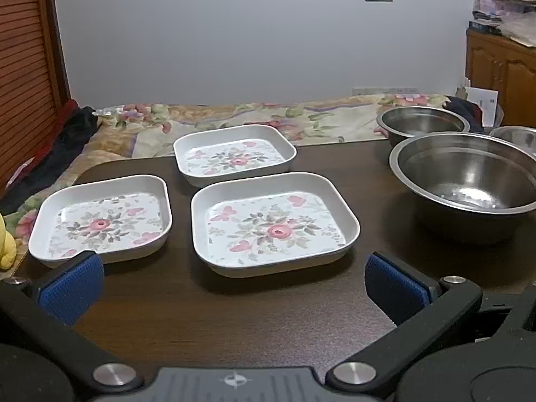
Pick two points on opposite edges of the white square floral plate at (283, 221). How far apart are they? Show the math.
Real size ≈ 15.1 cm
Edges: (192, 235), (352, 212)
Size in pixels = √((352 - 192)² + (235 - 212)²) = 162 px
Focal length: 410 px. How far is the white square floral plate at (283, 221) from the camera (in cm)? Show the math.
Depth = focal length × real size / size in pixels = 410 × 15.1 / 162 = 38.2 cm
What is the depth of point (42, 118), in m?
1.248
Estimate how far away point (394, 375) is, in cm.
6.1
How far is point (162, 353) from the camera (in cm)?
26.2
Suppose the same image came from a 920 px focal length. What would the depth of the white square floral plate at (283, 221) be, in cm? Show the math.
Depth = focal length × real size / size in pixels = 920 × 15.1 / 162 = 85.8 cm
